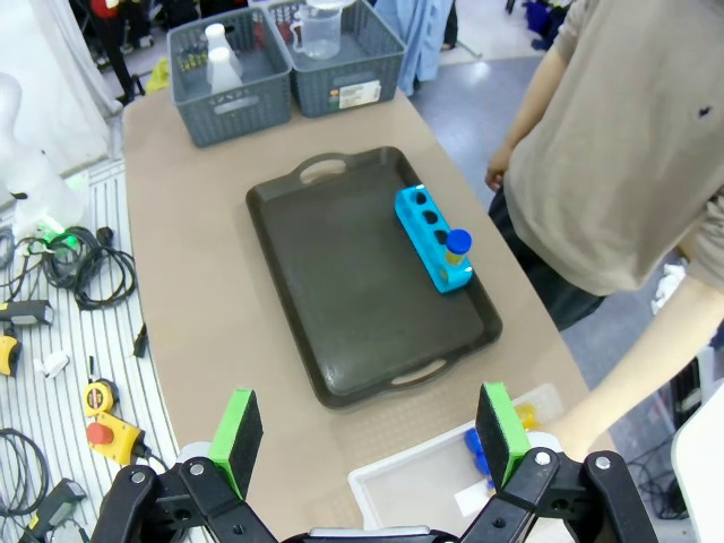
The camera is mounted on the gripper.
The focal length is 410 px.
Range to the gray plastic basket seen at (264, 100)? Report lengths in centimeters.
about 69.1 cm
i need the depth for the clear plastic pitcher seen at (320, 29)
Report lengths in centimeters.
about 77.6 cm
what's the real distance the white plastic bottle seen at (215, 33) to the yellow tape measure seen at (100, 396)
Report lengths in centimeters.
about 74.0 cm
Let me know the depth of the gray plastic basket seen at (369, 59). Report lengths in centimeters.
about 68.2 cm
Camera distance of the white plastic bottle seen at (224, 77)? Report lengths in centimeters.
about 70.1 cm
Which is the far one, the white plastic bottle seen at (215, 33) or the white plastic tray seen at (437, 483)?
the white plastic bottle
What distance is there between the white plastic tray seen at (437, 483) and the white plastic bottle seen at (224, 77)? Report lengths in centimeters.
about 78.8 cm
